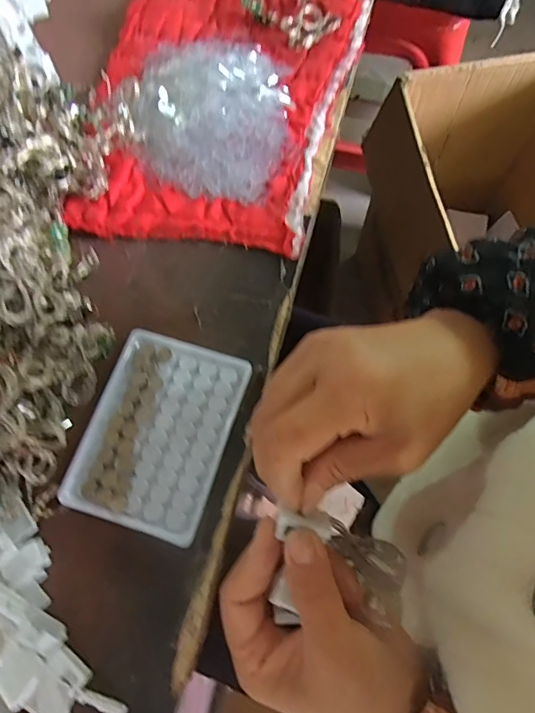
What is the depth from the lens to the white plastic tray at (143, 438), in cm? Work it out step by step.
Edges: (186, 342), (122, 526)
Physical size across the view ≈ 13.8 cm
Apparent size = √((186 - 122)² + (526 - 342)²) = 195 px
Focal length ≈ 470 px
Distance from the camera = focal length × physical size / apparent size = 470 × 13.8 / 195 = 33.3 cm
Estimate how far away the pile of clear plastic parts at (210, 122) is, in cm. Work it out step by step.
Edges: (209, 41), (210, 199)
Physical size across the view ≈ 13.9 cm
Apparent size = √((210 - 209)² + (199 - 41)²) = 158 px
Distance from the camera = focal length × physical size / apparent size = 470 × 13.9 / 158 = 41.3 cm
